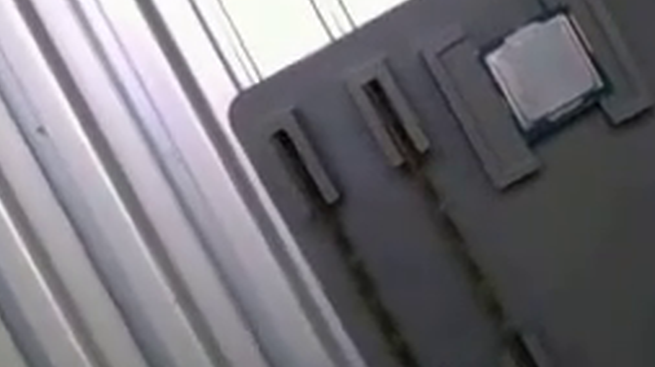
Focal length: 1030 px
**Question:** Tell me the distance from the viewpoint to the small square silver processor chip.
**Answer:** 0.358 m

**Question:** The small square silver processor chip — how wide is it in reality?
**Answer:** 0.033 m

